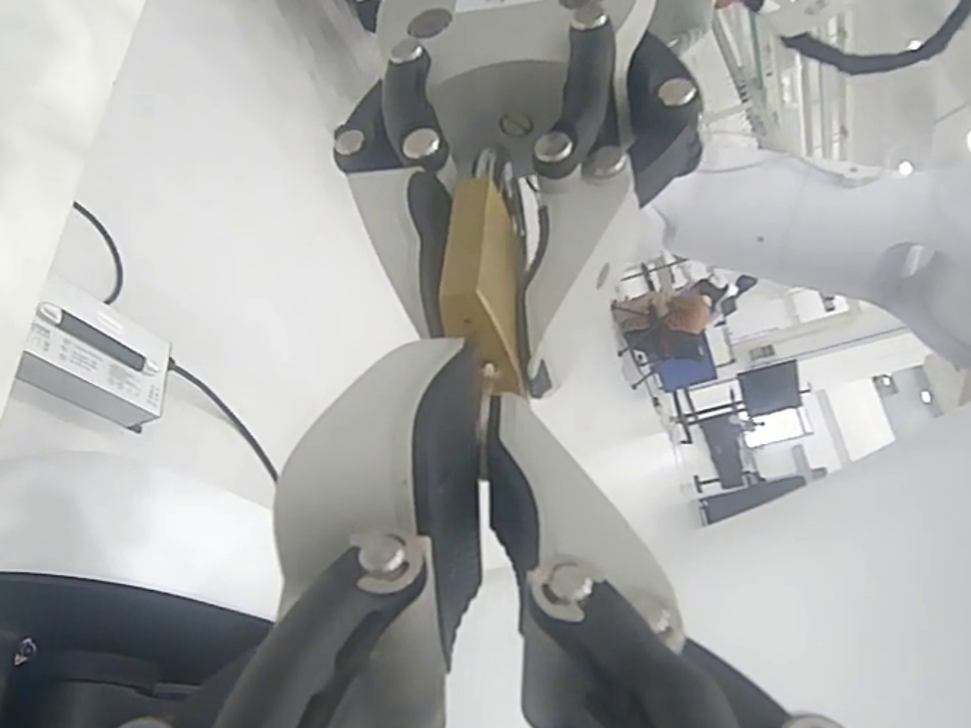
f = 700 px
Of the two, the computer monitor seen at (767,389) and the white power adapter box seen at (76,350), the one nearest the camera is the white power adapter box.
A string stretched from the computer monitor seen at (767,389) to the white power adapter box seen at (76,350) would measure 523 centimetres.
